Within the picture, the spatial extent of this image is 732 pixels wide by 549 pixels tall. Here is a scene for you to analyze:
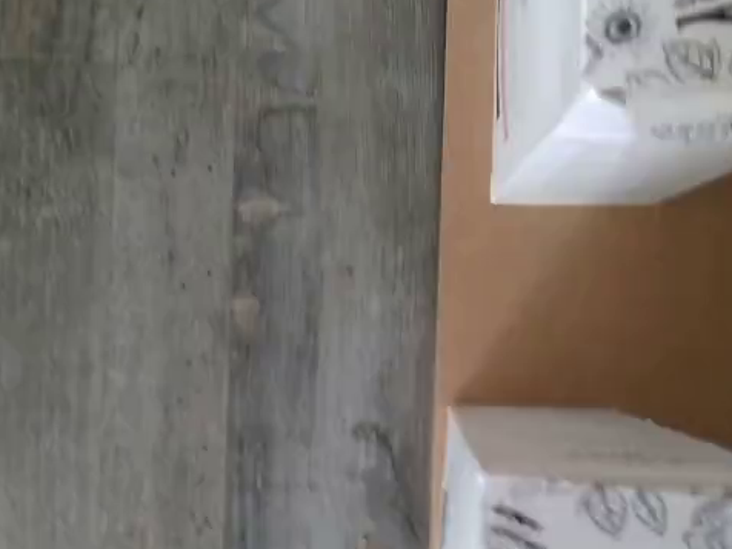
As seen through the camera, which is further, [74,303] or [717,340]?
[74,303]

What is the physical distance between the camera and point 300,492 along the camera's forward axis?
424mm

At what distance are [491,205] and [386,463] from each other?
13.7cm

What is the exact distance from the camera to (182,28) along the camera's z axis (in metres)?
0.434

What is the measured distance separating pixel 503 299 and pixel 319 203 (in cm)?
11.4

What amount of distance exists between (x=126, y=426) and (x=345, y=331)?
106 mm

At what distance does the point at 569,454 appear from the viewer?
7.65 inches

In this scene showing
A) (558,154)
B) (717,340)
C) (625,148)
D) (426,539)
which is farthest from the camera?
(426,539)

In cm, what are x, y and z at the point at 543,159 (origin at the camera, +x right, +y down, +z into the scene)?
(4.8, -3.1, 25.0)

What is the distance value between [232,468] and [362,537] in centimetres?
6.6

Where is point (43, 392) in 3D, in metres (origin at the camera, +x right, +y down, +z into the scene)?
(-0.144, 0.053, 0.427)

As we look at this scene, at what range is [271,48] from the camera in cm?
43.4

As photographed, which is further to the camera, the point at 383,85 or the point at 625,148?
the point at 383,85

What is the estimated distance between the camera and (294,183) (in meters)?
0.431

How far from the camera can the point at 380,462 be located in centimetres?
42.4

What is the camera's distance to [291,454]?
1.394 feet

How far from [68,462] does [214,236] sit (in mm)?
119

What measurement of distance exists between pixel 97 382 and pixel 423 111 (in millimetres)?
193

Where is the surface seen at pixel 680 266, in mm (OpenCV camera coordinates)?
(121, -3, 350)

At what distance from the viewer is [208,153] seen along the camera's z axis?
0.432 metres

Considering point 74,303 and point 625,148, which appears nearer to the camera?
point 625,148

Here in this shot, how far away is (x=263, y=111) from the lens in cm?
43.2

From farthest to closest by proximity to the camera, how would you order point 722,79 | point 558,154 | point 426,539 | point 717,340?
point 426,539
point 717,340
point 558,154
point 722,79
